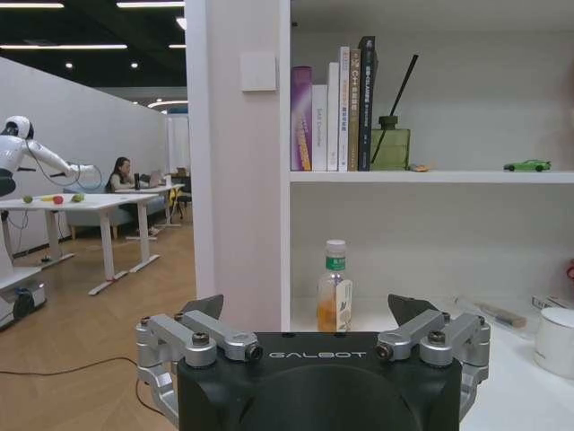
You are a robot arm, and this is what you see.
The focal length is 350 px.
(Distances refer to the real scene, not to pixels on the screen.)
- dist the point at 185,167 to the point at 110,263: 273.5 cm
- dist the point at 481,154 to the point at 473,228: 19.0 cm
- dist the point at 466,39 to the point at 405,245: 52.0 cm
- the point at 466,39 depth (from camera): 83.6 cm
- the point at 110,263 z-depth: 308.5 cm
